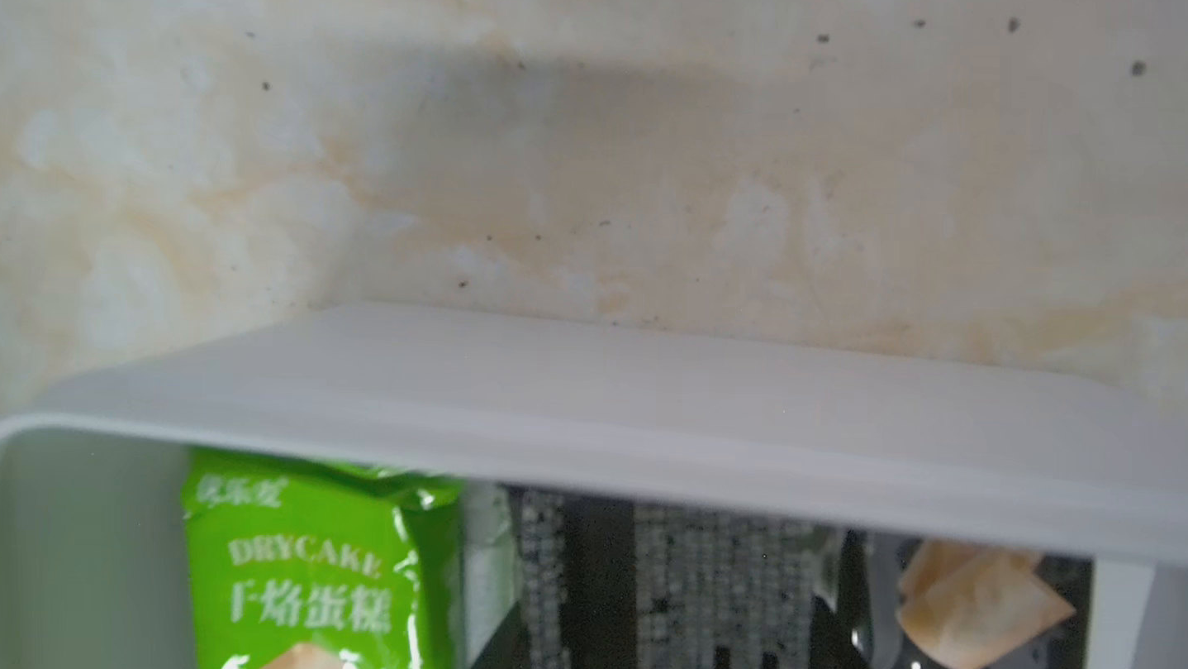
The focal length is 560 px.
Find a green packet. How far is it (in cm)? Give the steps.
Location: (321, 547)
Opposite edges: (192, 602), (460, 604)
Size in pixels = √((460 − 192)² + (604 − 602)²) = 268 px
Physical size ≈ 4.5 cm
Depth = focal length × physical size / size in pixels = 560 × 4.5 / 268 = 9.4 cm
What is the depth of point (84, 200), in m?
0.125
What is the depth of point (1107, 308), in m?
0.105
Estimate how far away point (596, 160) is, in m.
0.111
